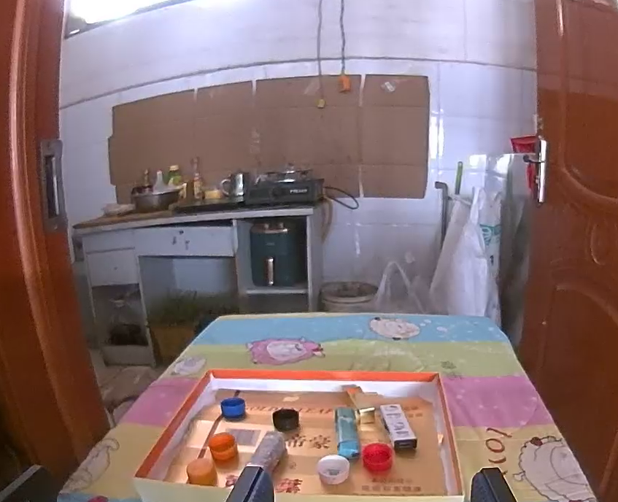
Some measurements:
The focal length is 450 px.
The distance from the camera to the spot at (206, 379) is 56 centimeters.
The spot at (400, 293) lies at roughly 156 centimeters from the camera.
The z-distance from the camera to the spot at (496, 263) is 168 centimeters.
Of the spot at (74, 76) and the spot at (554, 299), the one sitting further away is the spot at (74, 76).
